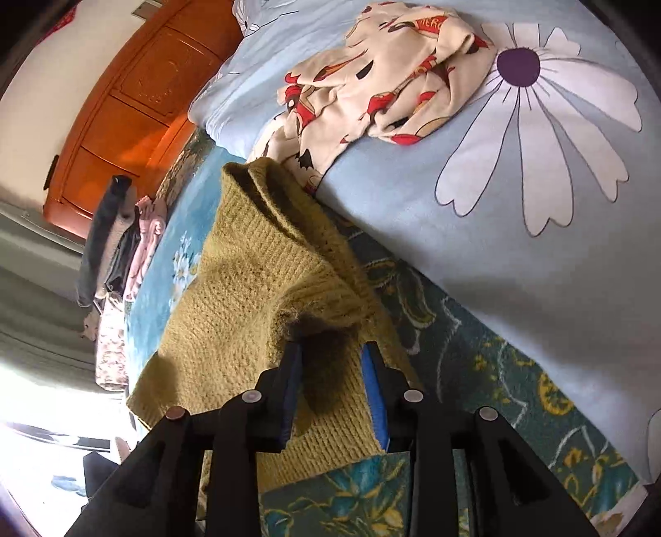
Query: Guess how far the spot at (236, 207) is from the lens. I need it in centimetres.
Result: 21.0 cm
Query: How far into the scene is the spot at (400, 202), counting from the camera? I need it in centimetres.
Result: 14.4 cm
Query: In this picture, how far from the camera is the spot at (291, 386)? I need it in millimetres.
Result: 92 mm
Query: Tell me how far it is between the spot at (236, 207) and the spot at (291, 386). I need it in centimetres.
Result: 17.4 cm
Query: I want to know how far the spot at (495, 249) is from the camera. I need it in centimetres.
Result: 10.0 cm
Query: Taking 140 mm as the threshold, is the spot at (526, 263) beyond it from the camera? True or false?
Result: False
